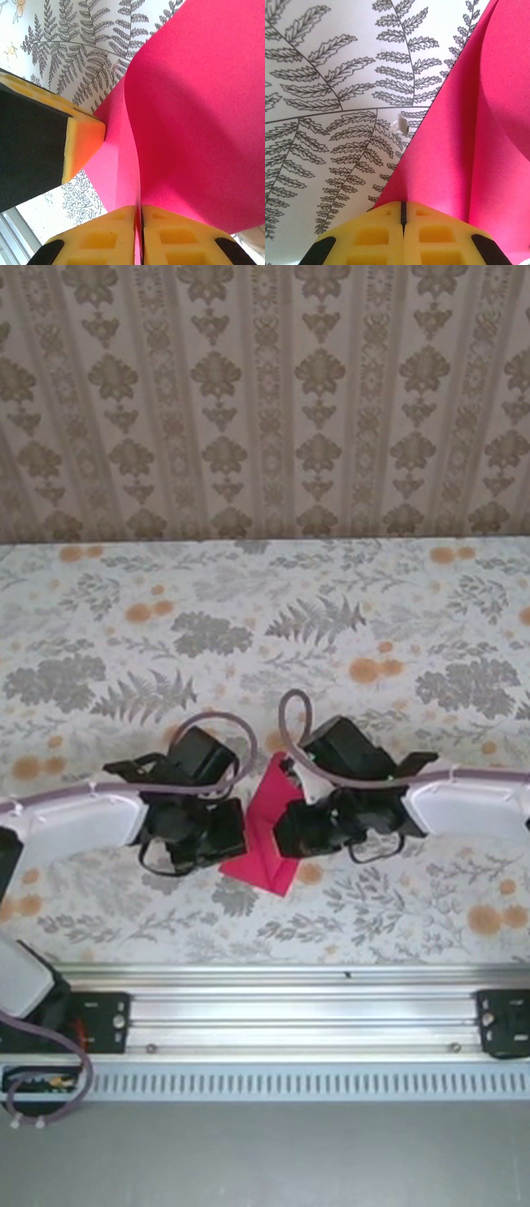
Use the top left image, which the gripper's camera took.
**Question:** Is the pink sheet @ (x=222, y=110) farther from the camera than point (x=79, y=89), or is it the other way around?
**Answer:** point (x=79, y=89)

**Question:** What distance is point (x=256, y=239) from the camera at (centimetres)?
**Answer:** 9.1 centimetres

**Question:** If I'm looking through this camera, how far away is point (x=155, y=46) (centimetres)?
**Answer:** 10.6 centimetres

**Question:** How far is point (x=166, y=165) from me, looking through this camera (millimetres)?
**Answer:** 110 millimetres

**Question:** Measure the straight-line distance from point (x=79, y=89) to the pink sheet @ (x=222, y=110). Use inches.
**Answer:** 3.7 inches

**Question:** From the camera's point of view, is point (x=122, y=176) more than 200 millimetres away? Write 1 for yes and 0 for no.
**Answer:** 0

